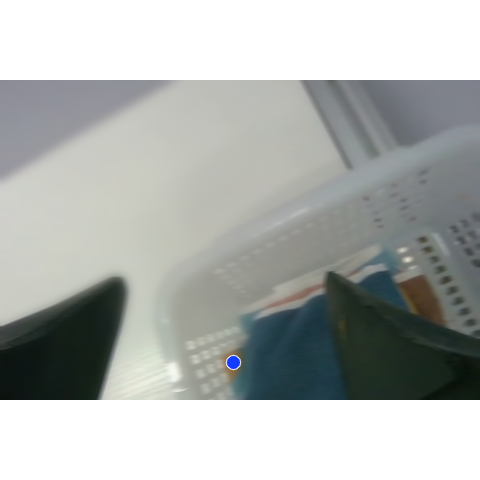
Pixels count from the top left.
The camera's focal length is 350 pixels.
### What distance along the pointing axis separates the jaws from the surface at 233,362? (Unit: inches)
0.5 inches

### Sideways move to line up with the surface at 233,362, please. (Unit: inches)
right by 0.1 inches

